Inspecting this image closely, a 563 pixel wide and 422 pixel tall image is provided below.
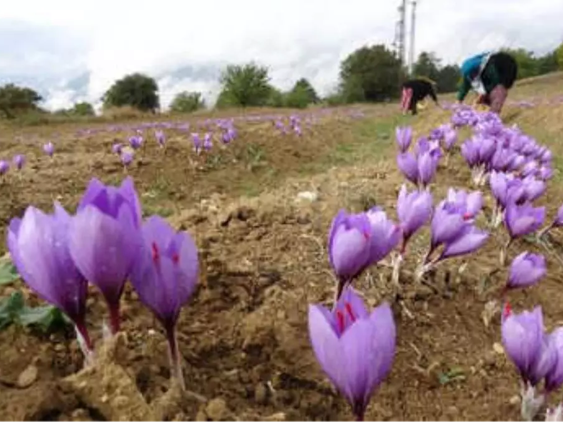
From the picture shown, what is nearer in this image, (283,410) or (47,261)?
(47,261)

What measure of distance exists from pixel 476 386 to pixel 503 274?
0.89m

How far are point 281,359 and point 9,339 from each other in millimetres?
562

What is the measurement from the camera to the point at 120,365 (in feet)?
3.54

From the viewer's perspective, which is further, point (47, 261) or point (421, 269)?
point (421, 269)

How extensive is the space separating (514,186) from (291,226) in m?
0.88

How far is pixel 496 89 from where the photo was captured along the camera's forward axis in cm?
1113

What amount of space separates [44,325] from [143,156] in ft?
23.4

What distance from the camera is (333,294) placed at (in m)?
1.86

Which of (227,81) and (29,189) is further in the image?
(227,81)

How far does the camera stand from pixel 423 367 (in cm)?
161

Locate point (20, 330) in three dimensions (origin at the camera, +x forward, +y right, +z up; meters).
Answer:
(1.34, -0.52, -0.24)

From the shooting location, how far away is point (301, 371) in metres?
1.45

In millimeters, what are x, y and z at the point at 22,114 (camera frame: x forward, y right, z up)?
(25761, -9869, 3680)

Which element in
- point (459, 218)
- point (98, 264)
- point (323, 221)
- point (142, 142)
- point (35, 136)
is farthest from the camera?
point (35, 136)

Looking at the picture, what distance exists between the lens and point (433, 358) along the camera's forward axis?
1.66 metres

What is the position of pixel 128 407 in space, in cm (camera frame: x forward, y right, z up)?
(103, -24, -30)

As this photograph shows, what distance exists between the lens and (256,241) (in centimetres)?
235

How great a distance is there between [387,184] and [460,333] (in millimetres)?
2447

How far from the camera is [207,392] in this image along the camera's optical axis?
123cm

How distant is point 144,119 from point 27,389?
908 inches

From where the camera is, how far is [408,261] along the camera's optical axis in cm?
230

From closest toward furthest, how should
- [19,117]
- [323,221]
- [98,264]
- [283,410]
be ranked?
[98,264] → [283,410] → [323,221] → [19,117]
